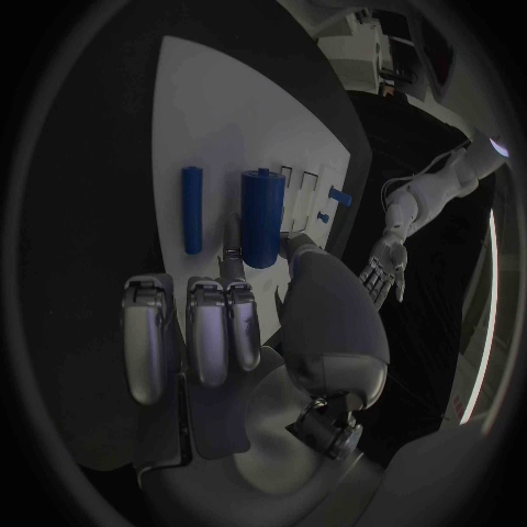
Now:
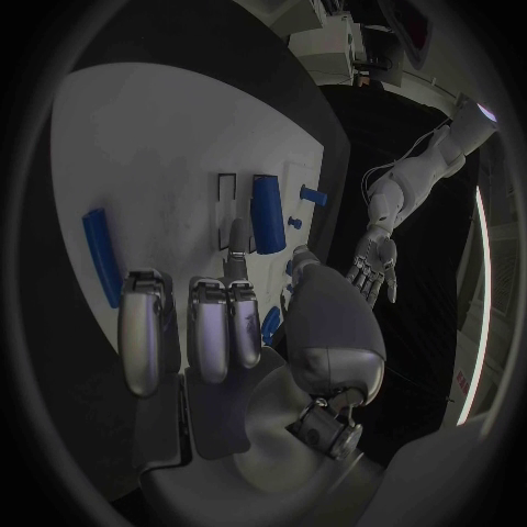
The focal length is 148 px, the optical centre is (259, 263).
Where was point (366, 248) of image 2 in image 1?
[380, 251]
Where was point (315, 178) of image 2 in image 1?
[341, 181]
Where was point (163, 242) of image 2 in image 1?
[231, 208]
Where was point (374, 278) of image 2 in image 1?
[386, 279]
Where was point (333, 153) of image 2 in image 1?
[357, 160]
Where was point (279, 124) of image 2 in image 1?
[319, 132]
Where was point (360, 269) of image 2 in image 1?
[374, 269]
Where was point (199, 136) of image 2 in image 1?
[267, 132]
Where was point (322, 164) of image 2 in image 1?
[347, 169]
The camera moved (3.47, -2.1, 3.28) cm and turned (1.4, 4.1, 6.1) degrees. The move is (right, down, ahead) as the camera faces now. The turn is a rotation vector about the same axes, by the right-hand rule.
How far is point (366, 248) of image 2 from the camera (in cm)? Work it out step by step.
In image 1: (380, 251)
Lens distortion: too large to triangulate
Estimated depth ≈ 30.0 cm
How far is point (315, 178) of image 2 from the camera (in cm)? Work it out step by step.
In image 1: (341, 181)
Lens distortion: too large to triangulate
Estimated depth ≈ 27.8 cm
